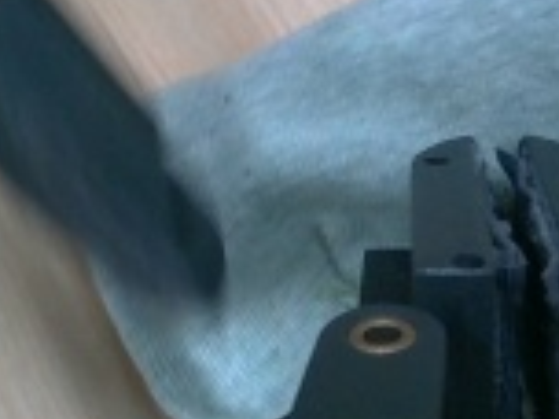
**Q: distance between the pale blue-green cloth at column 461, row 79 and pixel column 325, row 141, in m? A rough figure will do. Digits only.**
0.02

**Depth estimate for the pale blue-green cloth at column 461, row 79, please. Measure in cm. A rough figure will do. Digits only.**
10

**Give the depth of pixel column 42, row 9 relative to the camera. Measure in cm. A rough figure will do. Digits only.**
9

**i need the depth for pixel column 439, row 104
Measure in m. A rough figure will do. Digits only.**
0.10

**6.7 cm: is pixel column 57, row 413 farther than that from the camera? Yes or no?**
Yes.

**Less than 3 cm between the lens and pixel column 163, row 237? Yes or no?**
No.

